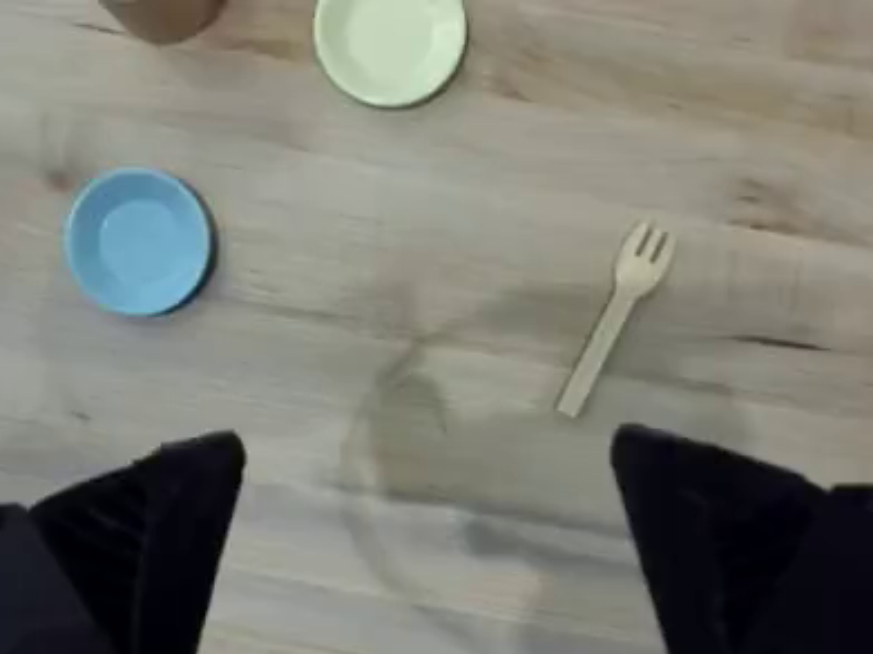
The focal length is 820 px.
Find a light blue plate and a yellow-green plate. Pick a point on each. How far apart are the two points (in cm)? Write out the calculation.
Light blue plate: at (139, 226), depth: about 44.4 cm
Yellow-green plate: at (389, 41), depth: about 43.3 cm
Gap in the image plane: about 16.7 cm
Depth gap = 44.4 - 43.3 = 1.1 cm
Straight-line distance = sqrt(gap in the image plane^2 + depth gap^2) = sqrt(16.7^2 + 1.1^2) = 16.7 cm
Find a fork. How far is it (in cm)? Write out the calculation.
Pixel: (646, 253)
Edges: (577, 415), (657, 228)
Apparent span = sqrt((657 - 577)^2 + (415 - 228)^2) = 203 px
True span: about 10.9 cm
Distance = focal length * true span / apparent span = 820 * 10.9 / 203 = 44.0 cm
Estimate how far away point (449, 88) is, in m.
0.44
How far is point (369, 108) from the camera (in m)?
0.44
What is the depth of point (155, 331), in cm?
45.2
